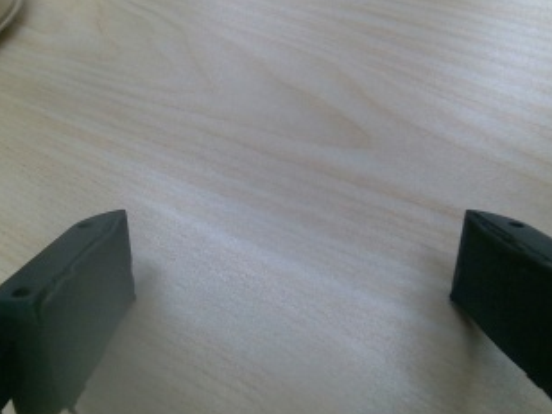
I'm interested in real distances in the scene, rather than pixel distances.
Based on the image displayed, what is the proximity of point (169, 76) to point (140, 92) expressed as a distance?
1.3cm

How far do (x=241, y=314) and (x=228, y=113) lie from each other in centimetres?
7.4

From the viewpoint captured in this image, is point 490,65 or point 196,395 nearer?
point 196,395

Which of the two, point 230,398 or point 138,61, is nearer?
point 230,398

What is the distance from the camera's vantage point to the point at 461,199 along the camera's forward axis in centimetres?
12.7

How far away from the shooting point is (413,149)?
0.136 metres

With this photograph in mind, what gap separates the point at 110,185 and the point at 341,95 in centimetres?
8.9

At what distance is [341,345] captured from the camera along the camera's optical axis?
4.16 inches

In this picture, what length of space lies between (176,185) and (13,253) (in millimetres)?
55

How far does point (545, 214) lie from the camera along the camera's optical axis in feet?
0.407

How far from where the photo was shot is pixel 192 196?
0.420 ft

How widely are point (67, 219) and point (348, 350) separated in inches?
3.82

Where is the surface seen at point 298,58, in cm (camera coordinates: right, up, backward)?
(0.9, 5.9, -15.6)

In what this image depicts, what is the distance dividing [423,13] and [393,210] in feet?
0.318

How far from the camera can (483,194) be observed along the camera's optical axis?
0.418 ft

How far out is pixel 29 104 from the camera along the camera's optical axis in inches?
5.85

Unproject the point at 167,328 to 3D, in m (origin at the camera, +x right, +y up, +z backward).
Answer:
(-0.030, -0.034, -0.107)

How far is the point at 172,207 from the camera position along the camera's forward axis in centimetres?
12.6

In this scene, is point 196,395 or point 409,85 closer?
point 196,395

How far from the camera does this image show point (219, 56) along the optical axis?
0.157 metres

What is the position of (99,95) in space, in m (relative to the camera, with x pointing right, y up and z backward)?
(-0.069, 0.044, -0.149)
